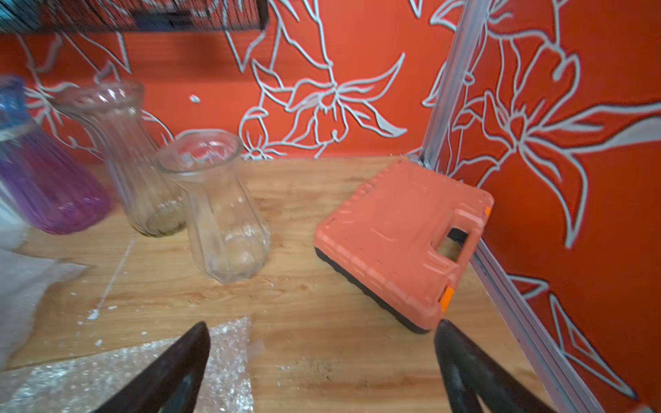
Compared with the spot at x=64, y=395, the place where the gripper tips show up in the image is higher.
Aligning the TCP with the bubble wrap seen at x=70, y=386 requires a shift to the left.
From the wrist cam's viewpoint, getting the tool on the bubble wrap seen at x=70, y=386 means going down.
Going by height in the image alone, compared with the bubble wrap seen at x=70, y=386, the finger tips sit higher.
